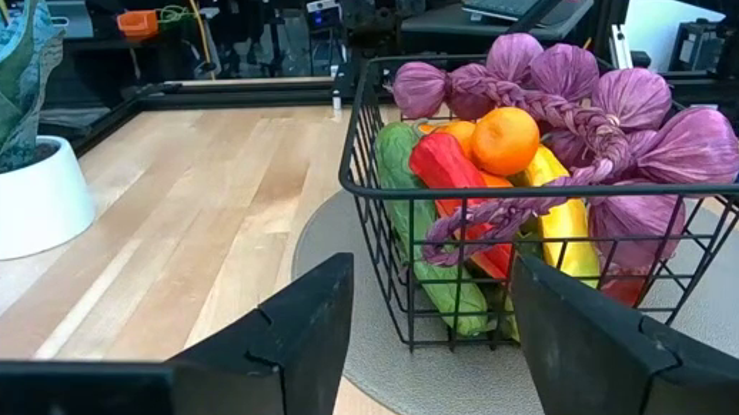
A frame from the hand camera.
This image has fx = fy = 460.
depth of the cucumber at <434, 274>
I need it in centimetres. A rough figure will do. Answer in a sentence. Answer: Along the camera's viewing axis, the cucumber at <434, 274> is 27 centimetres out.
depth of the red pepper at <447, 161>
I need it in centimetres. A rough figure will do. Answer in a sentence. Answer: Along the camera's viewing axis, the red pepper at <447, 161> is 28 centimetres out.
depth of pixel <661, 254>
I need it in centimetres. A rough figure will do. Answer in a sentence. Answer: Along the camera's viewing axis, pixel <661, 254> is 22 centimetres out.
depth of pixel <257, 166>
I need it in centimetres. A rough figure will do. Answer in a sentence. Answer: Along the camera's viewing axis, pixel <257, 166> is 54 centimetres out.
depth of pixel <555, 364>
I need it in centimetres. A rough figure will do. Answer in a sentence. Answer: Along the camera's viewing axis, pixel <555, 364> is 8 centimetres out.
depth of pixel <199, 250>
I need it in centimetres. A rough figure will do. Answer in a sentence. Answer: Along the camera's viewing axis, pixel <199, 250> is 40 centimetres out.
